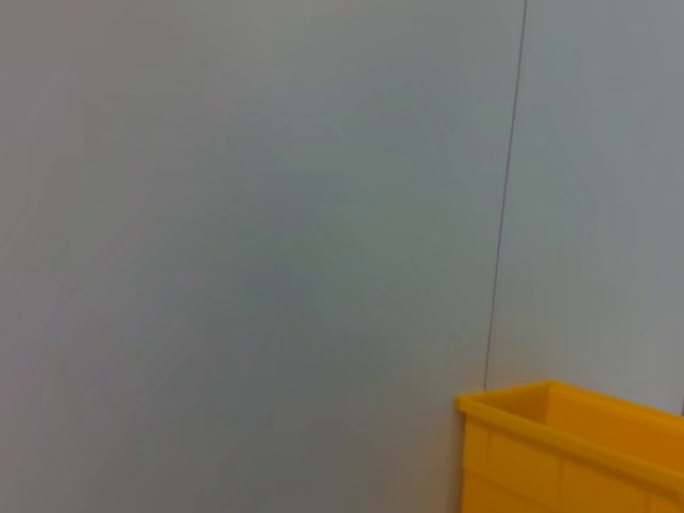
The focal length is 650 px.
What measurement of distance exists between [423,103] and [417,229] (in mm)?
93

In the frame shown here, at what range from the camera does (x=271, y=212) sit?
40.7cm

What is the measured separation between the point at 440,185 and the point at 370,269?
0.307 ft

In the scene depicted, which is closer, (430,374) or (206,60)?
(206,60)

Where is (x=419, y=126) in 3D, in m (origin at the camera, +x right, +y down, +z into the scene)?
(0.062, -0.098, 0.481)

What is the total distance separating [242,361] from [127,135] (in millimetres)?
151

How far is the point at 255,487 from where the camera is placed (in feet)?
1.381

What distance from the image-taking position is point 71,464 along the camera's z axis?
1.132ft

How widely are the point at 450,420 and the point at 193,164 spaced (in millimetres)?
306

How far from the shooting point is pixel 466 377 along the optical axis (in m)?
0.547

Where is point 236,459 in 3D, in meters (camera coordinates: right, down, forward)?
(-0.061, 0.125, 0.409)

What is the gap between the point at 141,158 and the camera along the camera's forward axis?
35.3 cm

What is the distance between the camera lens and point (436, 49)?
1.585 ft

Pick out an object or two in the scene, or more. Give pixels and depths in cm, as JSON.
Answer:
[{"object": "yellow trash can", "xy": [578, 449], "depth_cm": 45.6}]

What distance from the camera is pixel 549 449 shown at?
475 mm

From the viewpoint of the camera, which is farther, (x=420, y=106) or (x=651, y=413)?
(x=651, y=413)

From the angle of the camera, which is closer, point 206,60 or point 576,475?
point 206,60

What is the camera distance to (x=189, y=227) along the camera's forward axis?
374 mm
